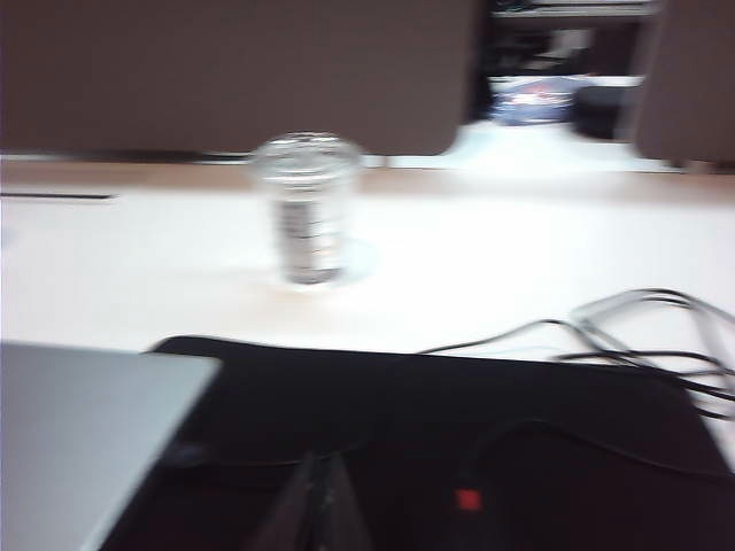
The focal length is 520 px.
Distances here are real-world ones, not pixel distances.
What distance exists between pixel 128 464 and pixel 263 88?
530mm

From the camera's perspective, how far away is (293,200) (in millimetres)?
400

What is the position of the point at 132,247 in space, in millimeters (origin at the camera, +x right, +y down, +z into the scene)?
(-242, -27, 526)

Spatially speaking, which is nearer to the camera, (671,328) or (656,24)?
(671,328)

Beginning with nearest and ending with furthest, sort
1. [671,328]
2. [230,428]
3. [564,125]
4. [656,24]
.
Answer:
[230,428] → [671,328] → [656,24] → [564,125]

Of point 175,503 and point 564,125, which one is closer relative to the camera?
point 175,503

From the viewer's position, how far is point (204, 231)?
56.0 cm

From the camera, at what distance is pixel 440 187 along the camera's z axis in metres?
0.662

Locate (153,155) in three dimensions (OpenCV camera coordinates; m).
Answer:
(-0.330, -0.177, 0.783)

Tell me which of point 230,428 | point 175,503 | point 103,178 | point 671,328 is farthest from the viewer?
point 103,178

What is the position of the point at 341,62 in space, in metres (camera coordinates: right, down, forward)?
(-0.040, -0.260, 0.645)

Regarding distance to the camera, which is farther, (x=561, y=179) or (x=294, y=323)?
(x=561, y=179)

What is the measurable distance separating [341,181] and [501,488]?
0.807 ft

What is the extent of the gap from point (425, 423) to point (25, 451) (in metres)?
0.211

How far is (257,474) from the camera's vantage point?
275 millimetres

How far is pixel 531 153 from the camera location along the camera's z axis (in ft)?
2.574

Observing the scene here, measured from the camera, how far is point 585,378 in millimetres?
337

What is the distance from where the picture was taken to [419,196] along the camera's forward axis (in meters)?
0.639

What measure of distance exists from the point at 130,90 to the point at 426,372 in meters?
0.585

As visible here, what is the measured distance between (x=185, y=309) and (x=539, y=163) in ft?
1.743

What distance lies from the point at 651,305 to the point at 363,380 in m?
0.247

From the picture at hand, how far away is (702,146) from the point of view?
0.662m

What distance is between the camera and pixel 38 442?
0.893ft
